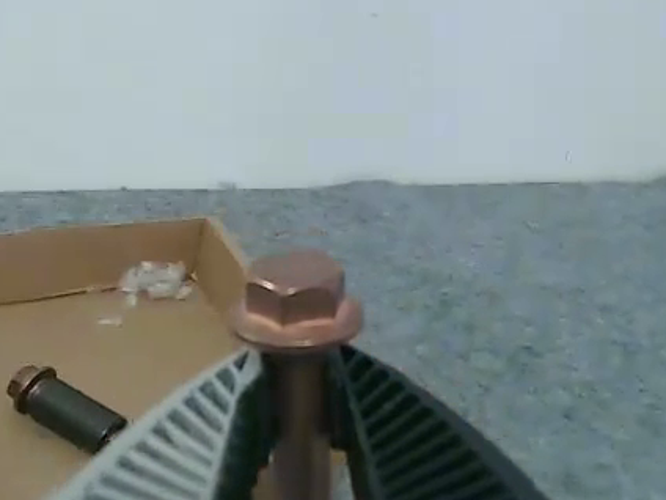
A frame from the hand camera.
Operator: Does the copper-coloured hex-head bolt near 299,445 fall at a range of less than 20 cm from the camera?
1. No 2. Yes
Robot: 2
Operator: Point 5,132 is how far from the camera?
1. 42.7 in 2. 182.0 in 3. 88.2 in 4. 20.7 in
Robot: 4
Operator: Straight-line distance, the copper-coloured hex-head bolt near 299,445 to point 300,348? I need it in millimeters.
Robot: 23 mm
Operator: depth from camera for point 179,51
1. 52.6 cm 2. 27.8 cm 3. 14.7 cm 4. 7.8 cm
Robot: 1
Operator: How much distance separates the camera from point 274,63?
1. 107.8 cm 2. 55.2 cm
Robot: 2
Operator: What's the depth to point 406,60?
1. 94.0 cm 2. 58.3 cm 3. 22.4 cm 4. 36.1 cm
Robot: 2
